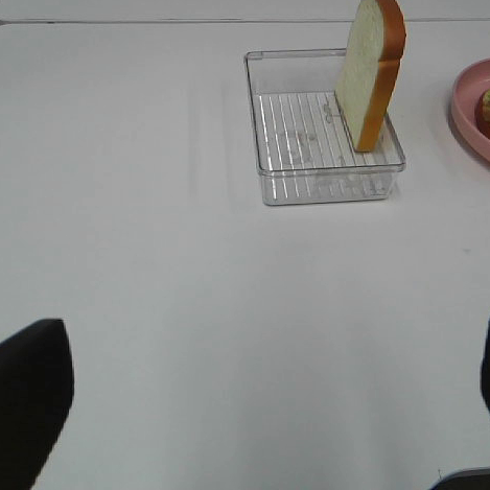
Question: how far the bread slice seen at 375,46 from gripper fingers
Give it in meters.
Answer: 0.400

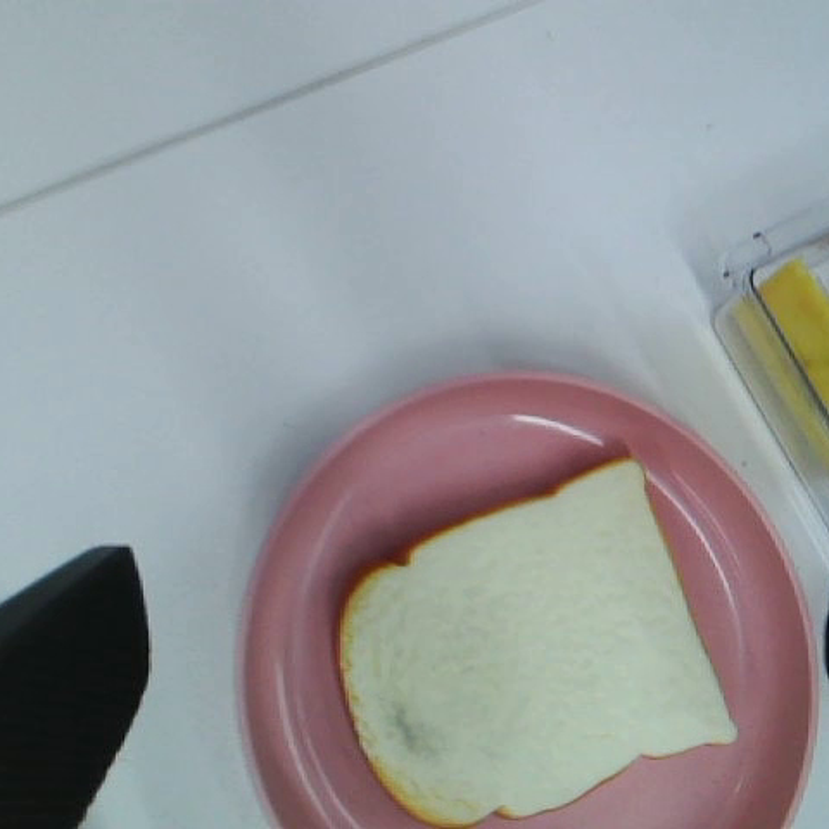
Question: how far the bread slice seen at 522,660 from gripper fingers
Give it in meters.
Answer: 0.201

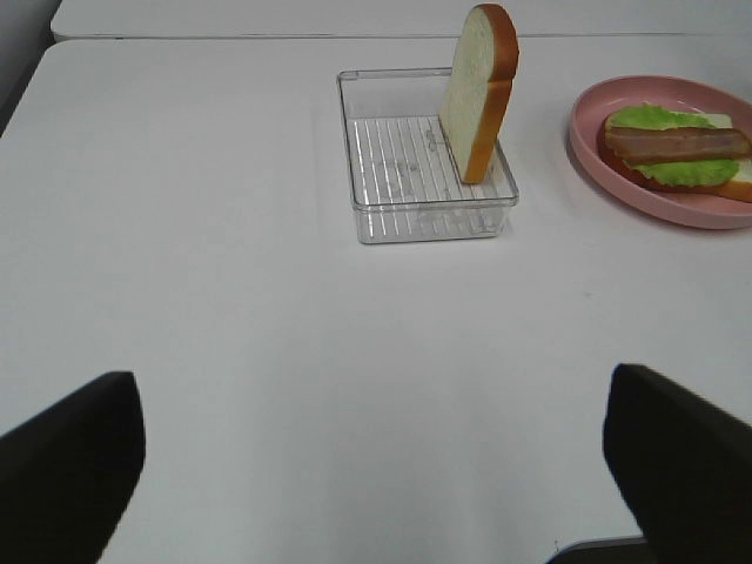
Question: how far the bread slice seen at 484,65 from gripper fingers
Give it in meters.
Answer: 0.400

